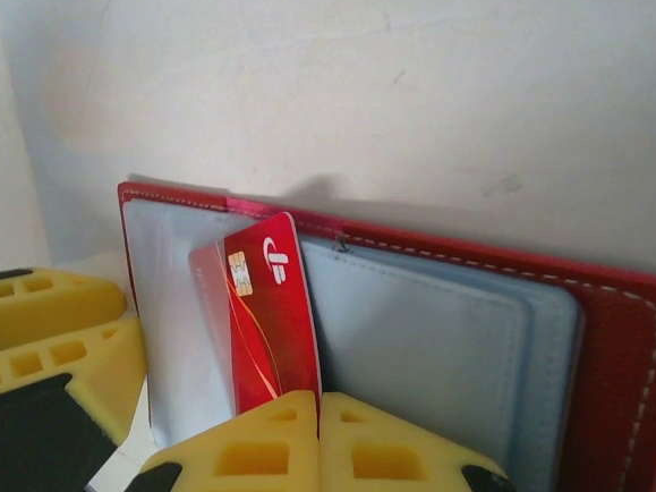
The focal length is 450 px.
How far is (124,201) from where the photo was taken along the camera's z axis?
157mm

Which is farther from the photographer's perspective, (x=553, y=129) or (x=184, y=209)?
(x=184, y=209)

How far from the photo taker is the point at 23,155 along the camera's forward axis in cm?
22.5

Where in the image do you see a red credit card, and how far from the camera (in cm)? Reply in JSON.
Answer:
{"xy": [274, 313], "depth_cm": 10.6}

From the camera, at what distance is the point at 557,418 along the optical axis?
2.74 inches

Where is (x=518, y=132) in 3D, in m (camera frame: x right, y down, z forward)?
(0.030, -0.018, 0.071)

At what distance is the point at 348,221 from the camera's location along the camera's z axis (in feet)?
0.31

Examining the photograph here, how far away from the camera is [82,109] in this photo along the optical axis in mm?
168

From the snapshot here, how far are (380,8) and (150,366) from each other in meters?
0.14

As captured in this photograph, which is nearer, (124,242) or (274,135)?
(274,135)

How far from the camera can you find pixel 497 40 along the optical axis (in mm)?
70

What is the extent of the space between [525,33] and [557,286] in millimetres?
38

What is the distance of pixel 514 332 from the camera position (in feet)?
0.23

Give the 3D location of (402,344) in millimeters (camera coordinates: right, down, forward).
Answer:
(14, 19, 86)

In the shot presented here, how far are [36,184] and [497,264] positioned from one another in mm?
231

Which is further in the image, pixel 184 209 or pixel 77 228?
pixel 77 228

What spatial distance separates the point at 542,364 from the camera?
0.227 feet

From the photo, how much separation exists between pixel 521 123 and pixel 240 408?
10.2 centimetres
